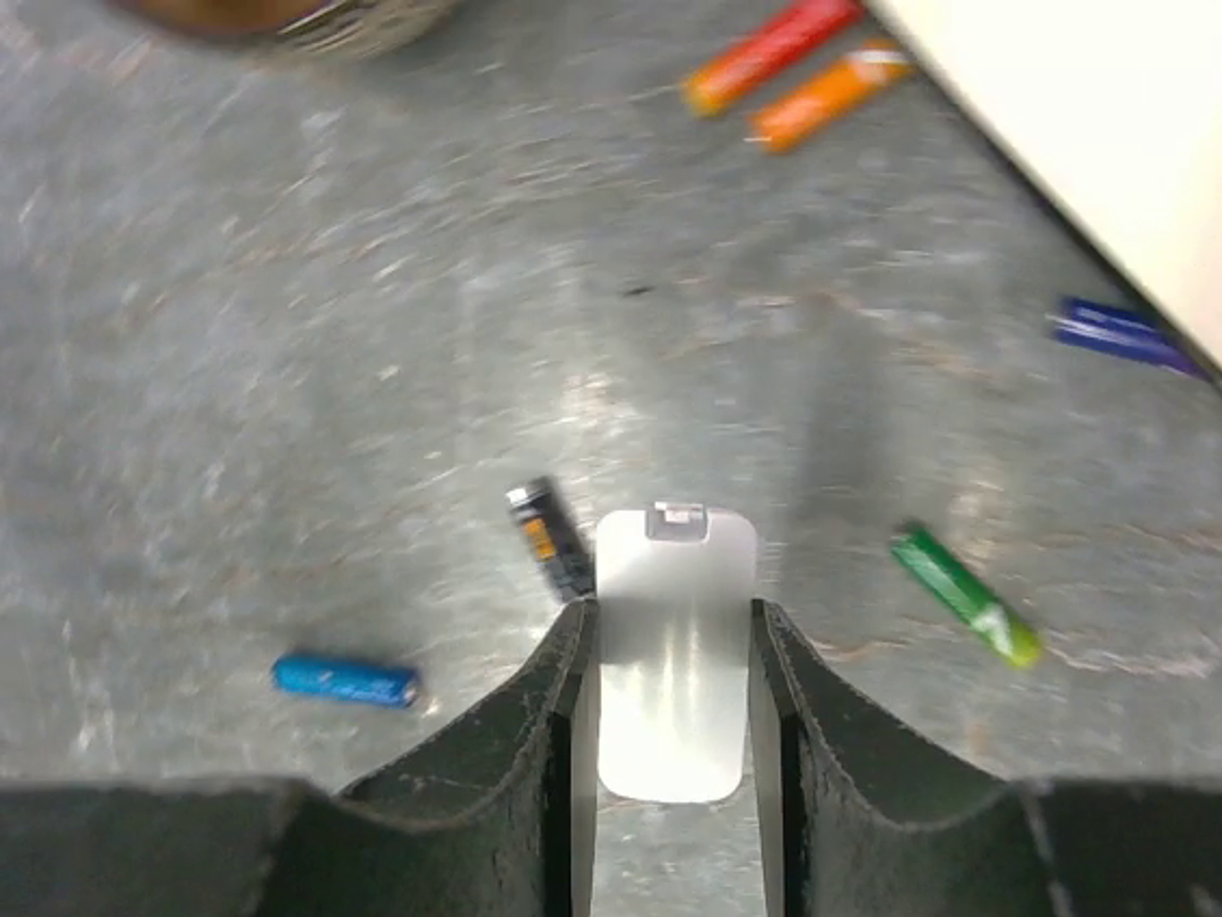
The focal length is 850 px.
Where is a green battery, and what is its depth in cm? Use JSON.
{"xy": [939, 572], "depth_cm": 20.3}
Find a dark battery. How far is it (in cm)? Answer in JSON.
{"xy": [535, 507], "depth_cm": 22.2}
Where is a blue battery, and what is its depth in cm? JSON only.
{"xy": [310, 675], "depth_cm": 24.2}
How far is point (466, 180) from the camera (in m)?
0.220
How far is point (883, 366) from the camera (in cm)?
20.7
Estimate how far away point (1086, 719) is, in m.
0.209
